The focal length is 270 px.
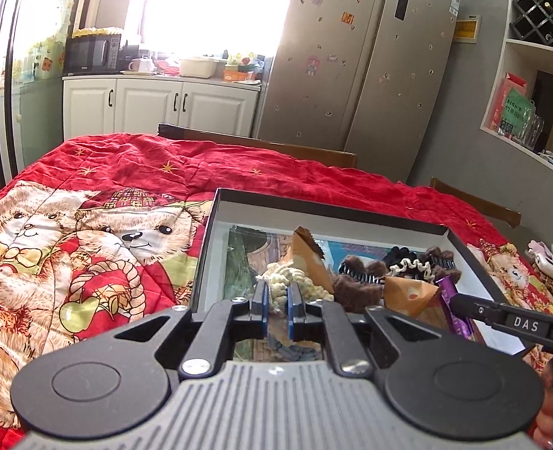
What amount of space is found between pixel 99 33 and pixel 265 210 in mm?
1805

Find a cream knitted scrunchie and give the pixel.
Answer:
(286, 279)

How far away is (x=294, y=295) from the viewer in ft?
0.37

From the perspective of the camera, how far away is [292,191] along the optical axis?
38.5 cm

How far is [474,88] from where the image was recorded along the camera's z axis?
39.40 inches

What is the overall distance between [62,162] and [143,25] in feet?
6.37

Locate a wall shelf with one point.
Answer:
(529, 92)

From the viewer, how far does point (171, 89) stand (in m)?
1.39

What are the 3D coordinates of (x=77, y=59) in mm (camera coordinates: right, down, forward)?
(-1308, -1079, 1176)

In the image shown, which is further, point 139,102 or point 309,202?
point 139,102

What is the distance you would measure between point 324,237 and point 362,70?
118.5 centimetres

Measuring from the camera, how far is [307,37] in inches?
40.28

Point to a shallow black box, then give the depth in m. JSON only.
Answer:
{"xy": [353, 220], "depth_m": 0.309}

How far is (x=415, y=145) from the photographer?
136.5 cm

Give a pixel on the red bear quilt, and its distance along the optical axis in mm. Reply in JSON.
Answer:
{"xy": [97, 209], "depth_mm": 259}

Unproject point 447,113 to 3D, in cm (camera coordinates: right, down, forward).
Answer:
(95.7, -62.4, 121.3)

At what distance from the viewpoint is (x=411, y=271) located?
0.757ft

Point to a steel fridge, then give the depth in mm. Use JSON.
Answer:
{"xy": [353, 62], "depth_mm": 1104}

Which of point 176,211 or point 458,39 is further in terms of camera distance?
point 458,39

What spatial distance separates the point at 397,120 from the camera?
127.9cm

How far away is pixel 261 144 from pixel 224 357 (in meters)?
0.56

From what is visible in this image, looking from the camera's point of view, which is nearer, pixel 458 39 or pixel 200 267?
pixel 200 267
